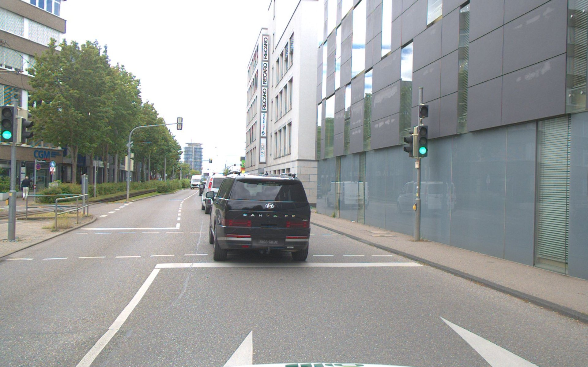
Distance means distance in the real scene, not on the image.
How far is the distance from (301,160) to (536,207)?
2655cm

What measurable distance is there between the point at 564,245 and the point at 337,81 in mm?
17771

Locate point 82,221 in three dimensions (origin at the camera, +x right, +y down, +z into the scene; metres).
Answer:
(-8.27, 1.50, 18.88)

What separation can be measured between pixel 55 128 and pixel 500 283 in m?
42.9

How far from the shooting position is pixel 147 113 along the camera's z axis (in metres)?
77.8

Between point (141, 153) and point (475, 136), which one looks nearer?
point (475, 136)

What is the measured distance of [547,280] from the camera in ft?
27.3

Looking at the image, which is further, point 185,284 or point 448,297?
point 185,284

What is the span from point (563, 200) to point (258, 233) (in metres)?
5.82

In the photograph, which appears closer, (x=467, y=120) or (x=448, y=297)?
(x=448, y=297)

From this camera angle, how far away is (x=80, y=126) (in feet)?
141

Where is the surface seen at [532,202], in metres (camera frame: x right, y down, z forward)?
(4.76, 0.42, 10.08)

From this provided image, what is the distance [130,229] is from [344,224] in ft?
29.1

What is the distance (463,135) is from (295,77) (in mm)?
26452

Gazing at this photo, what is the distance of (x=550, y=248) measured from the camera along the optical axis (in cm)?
966

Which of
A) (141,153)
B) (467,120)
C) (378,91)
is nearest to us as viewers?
(467,120)

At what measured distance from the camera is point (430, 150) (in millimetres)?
14786

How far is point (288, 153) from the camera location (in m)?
41.3

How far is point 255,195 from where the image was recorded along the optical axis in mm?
8844

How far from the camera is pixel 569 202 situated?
360 inches

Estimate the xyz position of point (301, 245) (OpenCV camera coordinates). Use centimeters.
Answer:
(5, 112, 891)

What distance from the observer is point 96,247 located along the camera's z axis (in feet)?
39.8

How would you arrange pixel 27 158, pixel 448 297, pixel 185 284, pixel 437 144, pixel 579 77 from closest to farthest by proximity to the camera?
pixel 448 297 < pixel 185 284 < pixel 579 77 < pixel 437 144 < pixel 27 158
